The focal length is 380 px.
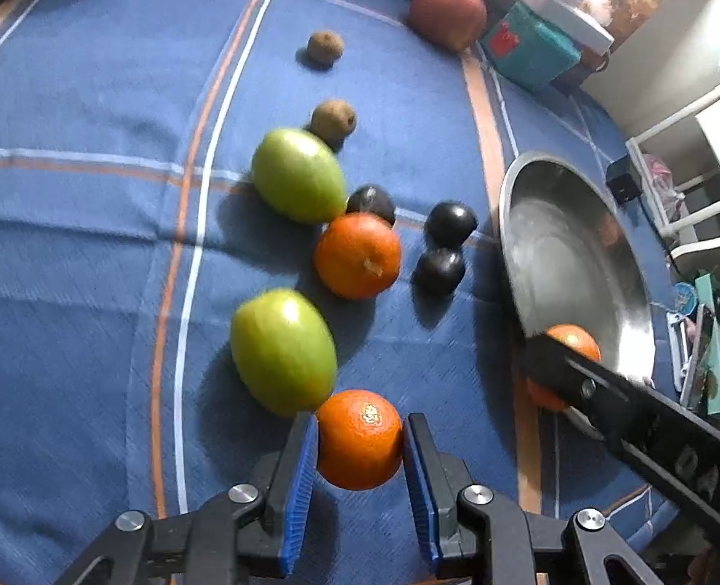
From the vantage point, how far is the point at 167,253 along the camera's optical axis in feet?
0.505

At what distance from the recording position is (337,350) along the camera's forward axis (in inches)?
6.97

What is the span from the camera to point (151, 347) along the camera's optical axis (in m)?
0.139

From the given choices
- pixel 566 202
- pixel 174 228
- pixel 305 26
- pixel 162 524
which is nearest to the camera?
pixel 162 524

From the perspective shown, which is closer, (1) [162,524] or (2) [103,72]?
(1) [162,524]

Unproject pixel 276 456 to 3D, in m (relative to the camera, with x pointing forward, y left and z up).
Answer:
(0.096, 0.023, -0.045)

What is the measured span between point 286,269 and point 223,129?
89 millimetres

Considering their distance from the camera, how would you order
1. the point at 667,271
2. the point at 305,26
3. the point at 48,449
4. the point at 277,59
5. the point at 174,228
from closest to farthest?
the point at 48,449
the point at 174,228
the point at 277,59
the point at 305,26
the point at 667,271

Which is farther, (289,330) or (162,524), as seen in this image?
(289,330)

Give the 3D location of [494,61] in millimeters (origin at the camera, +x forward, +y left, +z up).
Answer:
(359, -154, 270)

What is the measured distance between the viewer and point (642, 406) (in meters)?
0.123

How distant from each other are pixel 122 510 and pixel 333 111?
221 mm

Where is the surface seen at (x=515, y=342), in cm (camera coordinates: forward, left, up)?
(23.3, -10.3, -3.2)

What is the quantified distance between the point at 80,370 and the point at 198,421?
56 millimetres

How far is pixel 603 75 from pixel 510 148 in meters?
0.424

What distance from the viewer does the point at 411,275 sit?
209 millimetres

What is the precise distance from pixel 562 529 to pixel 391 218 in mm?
164

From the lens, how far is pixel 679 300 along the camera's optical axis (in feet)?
1.488

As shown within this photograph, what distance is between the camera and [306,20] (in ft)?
0.801

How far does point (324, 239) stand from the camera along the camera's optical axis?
0.167 metres

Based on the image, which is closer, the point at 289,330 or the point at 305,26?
the point at 289,330

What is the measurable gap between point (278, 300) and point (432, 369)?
0.324 feet

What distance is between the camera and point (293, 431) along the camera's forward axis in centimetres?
10.5
